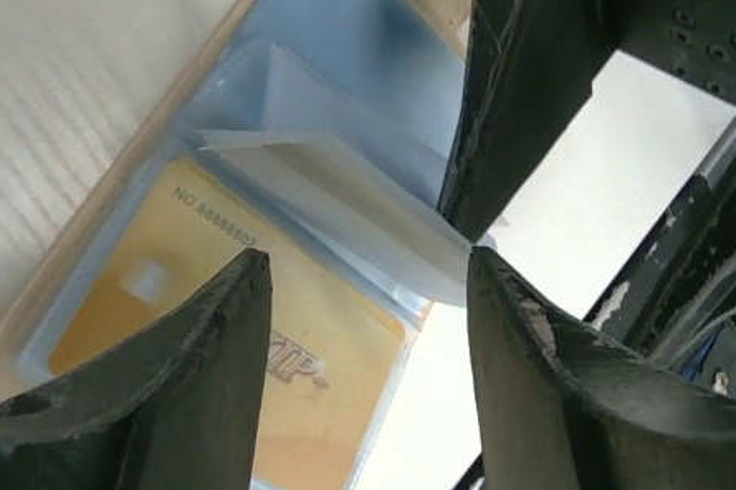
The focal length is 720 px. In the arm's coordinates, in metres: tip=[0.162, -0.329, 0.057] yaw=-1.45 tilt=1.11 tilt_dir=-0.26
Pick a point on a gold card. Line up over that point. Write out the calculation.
Gold card: pixel (338, 338)
Spot straight below the gripper: (257, 262)
Error right in the picture: about 0.020 m
Error up in the picture: about -0.021 m
Picture right, in the arm's axes = (cos(yaw), sin(yaw)) = (cos(-1.45), sin(-1.45)) = (0.121, -0.993)
Picture up, in the arm's axes = (-sin(yaw), cos(yaw)) = (0.993, 0.121)
Move = error right * picture right + error up * picture up = 0.020 * (0.121, -0.993) + (-0.021) * (0.993, 0.121) = (-0.018, -0.022) m
New position = tip + move = (0.162, -0.329) + (-0.018, -0.022) = (0.144, -0.351) m
Length of the move = sqrt((-0.018)^2 + (-0.022)^2) = 0.028 m
Lined up already (within 0.02 m)? 0.028 >= 0.02, so no
